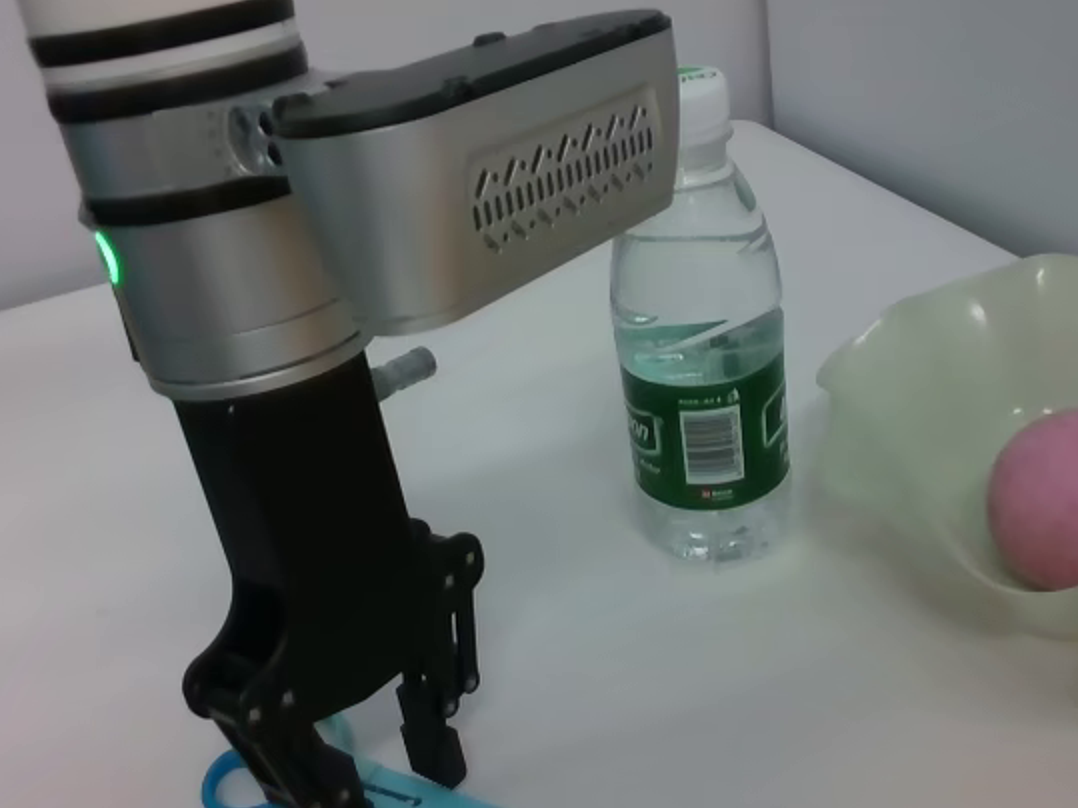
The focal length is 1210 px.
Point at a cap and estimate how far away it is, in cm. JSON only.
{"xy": [703, 87], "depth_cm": 38.0}
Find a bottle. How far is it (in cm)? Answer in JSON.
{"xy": [699, 321], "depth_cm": 40.8}
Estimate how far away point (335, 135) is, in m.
0.235
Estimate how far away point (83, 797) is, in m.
0.402
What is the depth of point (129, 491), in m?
0.557
